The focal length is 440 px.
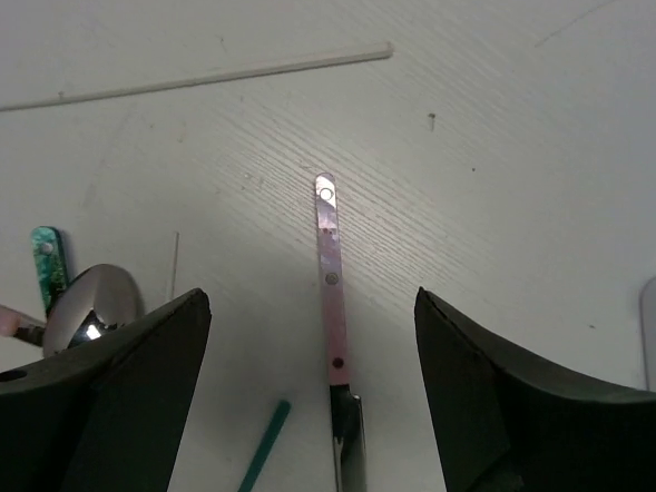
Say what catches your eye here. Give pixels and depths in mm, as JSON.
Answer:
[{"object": "pink-handled knife", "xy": [332, 299], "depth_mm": 241}, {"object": "teal stick", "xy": [258, 456], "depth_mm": 239}, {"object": "thin white stick", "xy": [186, 82], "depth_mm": 234}, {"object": "spoon", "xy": [97, 312], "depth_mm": 218}]

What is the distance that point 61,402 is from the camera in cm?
6.8

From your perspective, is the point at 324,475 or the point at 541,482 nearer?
the point at 541,482

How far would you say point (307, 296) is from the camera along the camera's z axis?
0.24 meters

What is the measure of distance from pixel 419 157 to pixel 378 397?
13.6 cm

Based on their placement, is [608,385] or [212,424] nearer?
[608,385]

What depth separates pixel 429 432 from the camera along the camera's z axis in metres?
0.24

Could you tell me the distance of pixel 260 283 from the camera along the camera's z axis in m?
0.24

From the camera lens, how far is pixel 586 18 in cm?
24.8

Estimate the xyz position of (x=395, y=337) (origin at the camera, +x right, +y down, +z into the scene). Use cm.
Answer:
(3.8, 5.1, 24.3)

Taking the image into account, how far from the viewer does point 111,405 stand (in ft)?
0.28

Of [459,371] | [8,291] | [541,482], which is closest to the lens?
[541,482]

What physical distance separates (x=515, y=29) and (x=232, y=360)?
245 millimetres

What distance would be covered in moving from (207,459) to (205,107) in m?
0.19

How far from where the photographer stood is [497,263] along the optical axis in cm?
24.6

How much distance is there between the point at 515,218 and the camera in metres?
0.25

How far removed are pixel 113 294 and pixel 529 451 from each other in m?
0.21

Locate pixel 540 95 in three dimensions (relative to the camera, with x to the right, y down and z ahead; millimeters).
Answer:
(121, -86, 247)
